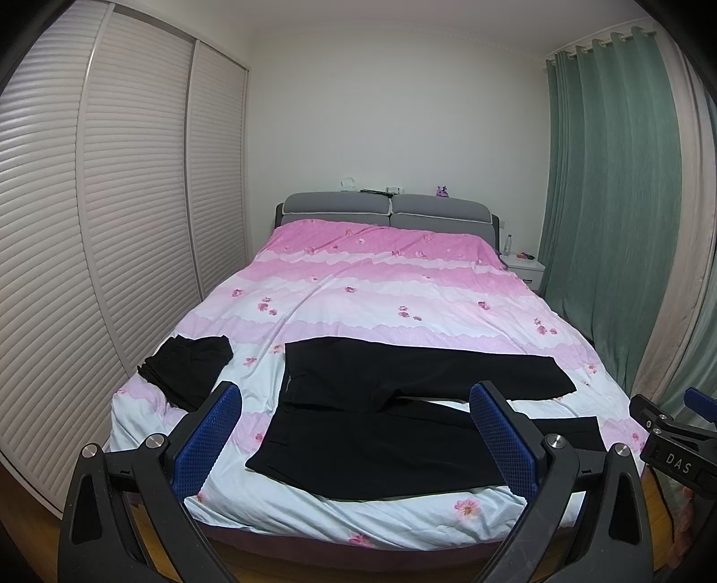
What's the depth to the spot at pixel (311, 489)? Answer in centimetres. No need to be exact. I'd say 45 centimetres.
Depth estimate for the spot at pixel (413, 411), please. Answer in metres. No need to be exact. 0.63 metres or so.
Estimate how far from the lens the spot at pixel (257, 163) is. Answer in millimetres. It's 2239 millimetres away.
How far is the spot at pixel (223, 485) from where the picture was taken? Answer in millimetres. About 430 millimetres.
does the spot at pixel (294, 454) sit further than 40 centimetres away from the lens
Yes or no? Yes
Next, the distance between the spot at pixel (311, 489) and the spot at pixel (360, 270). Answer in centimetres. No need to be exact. Looks like 110 centimetres.
